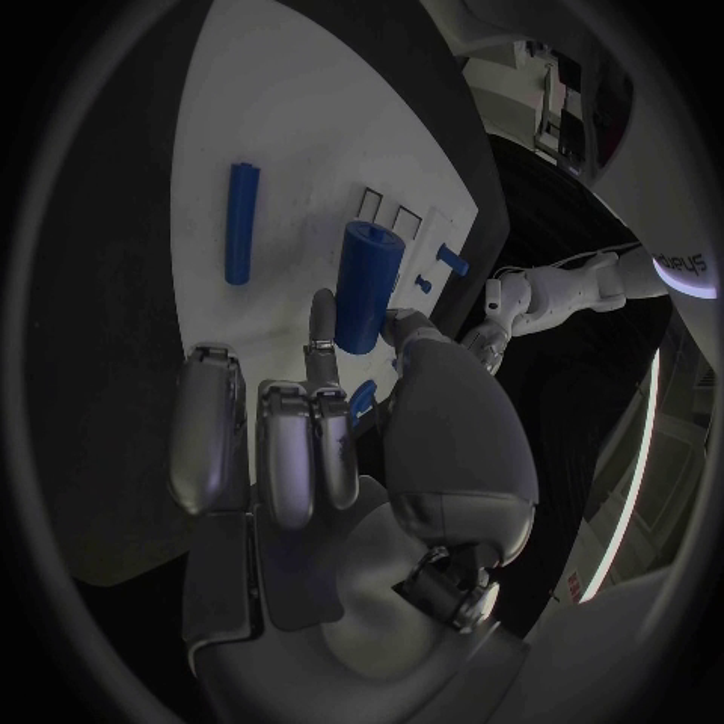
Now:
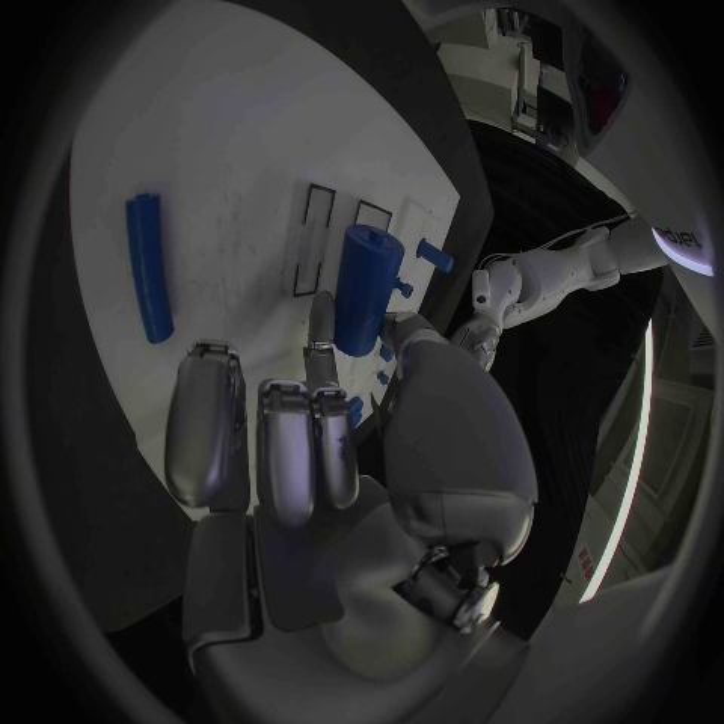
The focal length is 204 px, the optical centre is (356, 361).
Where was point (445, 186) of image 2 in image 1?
[465, 199]
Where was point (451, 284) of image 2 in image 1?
[466, 288]
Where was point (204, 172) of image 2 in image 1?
[292, 162]
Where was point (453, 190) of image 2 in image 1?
[472, 203]
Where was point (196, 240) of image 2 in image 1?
[279, 212]
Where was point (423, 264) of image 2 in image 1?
[441, 266]
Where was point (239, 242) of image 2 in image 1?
[308, 221]
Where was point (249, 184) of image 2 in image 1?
[322, 179]
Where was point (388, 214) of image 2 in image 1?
[418, 220]
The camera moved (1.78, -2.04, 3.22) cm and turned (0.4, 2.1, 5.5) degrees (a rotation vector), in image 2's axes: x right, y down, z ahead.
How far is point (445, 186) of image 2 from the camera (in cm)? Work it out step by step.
Same point in image 1: (465, 199)
Lens distortion: too large to triangulate
Estimated depth: about 20.9 cm
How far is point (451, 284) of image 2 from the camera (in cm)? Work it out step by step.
Same point in image 1: (466, 288)
Lens distortion: too large to triangulate
Estimated depth: about 43.4 cm
